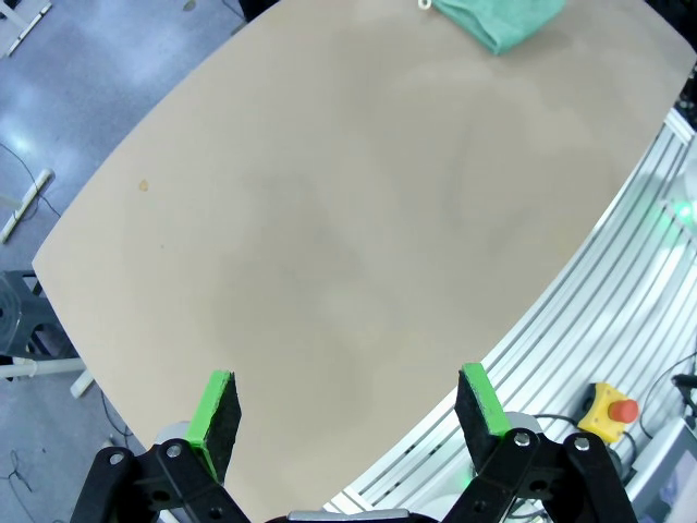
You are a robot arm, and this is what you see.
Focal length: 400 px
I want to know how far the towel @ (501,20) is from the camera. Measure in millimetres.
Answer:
475 millimetres
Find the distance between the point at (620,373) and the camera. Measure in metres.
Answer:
0.555 metres
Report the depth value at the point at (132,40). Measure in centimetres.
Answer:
164.5 centimetres
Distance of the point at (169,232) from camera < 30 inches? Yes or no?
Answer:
Yes
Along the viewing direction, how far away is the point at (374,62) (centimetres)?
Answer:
51.8 centimetres
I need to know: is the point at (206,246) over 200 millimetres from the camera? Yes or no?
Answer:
Yes
